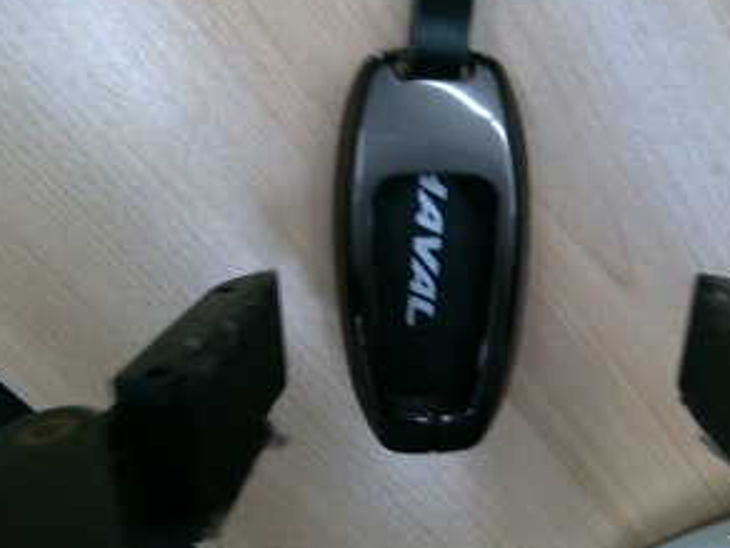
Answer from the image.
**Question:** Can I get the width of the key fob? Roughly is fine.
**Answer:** 4 centimetres

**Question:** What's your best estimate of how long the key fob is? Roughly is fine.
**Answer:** 8 centimetres

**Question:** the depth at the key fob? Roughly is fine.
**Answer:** 11 centimetres

